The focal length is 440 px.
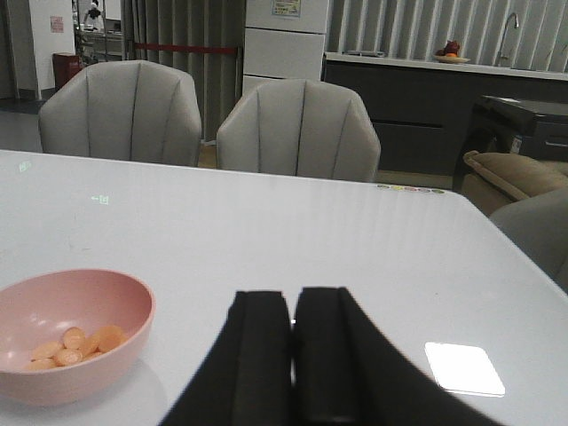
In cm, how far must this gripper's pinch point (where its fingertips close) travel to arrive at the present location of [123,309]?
31.3

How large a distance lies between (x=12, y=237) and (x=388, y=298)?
1.561 feet

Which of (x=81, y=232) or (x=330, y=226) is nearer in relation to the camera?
(x=81, y=232)

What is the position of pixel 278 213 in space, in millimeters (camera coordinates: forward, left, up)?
(716, 5, -18)

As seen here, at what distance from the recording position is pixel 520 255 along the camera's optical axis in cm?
64.5

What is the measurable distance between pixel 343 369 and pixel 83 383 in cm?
27.0

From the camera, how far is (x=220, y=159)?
1.206 meters

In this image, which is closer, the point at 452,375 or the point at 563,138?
the point at 452,375

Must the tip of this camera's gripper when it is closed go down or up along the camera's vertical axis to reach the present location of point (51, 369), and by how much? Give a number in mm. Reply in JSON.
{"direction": "down", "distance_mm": 73}

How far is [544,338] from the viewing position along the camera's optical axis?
46.0 cm

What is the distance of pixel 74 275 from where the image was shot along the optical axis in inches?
15.14

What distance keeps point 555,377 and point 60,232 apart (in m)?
0.590

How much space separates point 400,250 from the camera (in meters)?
0.624

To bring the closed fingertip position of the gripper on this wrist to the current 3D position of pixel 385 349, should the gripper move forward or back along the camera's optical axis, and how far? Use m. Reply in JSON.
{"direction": "back", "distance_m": 0.031}

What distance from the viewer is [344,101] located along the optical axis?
1.238 meters

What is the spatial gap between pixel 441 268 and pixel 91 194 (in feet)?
1.806

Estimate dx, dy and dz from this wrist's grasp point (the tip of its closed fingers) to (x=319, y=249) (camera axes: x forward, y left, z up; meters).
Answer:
(0.489, -0.050, -0.034)

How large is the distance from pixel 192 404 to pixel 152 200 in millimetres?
681

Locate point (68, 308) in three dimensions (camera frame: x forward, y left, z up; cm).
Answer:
(37.9, 18.3, -9.1)

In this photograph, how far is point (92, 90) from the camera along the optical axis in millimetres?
1287

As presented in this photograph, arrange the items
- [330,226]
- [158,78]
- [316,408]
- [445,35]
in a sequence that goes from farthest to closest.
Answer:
[445,35], [158,78], [330,226], [316,408]

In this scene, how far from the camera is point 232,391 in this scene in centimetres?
7.4

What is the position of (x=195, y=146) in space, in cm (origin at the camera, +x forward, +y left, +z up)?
(122.7, 24.1, 15.7)

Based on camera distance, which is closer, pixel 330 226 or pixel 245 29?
pixel 330 226

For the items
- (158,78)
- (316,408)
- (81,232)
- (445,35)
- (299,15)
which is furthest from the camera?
(445,35)

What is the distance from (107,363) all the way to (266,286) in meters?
0.231

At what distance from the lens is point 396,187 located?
2.938 ft
